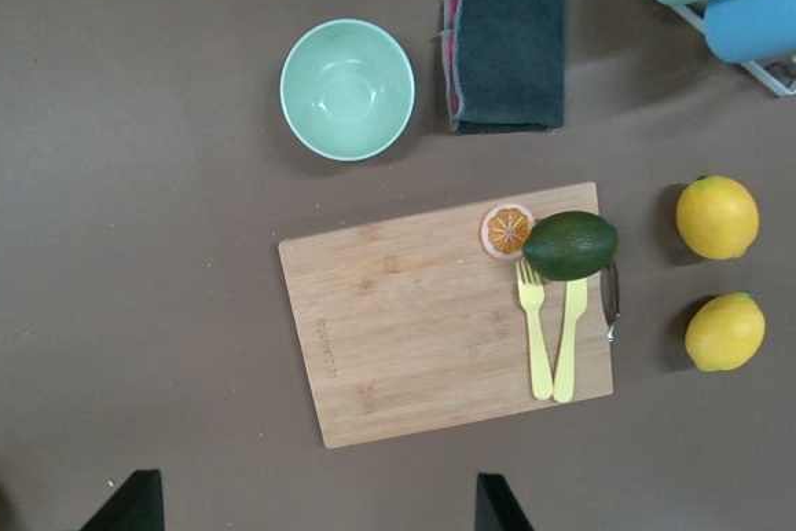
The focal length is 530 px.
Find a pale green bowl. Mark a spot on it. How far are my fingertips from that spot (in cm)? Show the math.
Where the fingertips would meet: at (324, 486), depth ≈ 16.4 cm
Pale green bowl: at (348, 77), depth ≈ 50.5 cm
Forward = object depth - fingertip depth = 50.5 - 16.4 = 34.1 cm
Right of the fingertips ≈ 0.0 cm
Down from the fingertips ≈ -26.4 cm
Distance = sqrt(forward^2 + right^2 + down^2) = sqrt(34.1^2 + 0.0^2 + (-26.4)^2) = 43.1 cm
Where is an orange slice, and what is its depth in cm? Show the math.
Location: (507, 227)
Edge pixels: (494, 256), (516, 203)
Apparent size = sqrt((516 - 494)^2 + (256 - 203)^2) = 57 px
Physical size ≈ 5.7 cm
Distance = focal length * physical size / apparent size = 530 * 5.7 / 57 = 53.0 cm
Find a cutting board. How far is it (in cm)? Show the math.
Location: (408, 317)
Edge pixels: (435, 210), (476, 419)
Apparent size = sqrt((476 - 435)^2 + (419 - 210)^2) = 213 px
Physical size ≈ 23.8 cm
Distance = focal length * physical size / apparent size = 530 * 23.8 / 213 = 59.2 cm
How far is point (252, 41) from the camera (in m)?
0.513
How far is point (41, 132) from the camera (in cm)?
52.7
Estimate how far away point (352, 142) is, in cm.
51.3
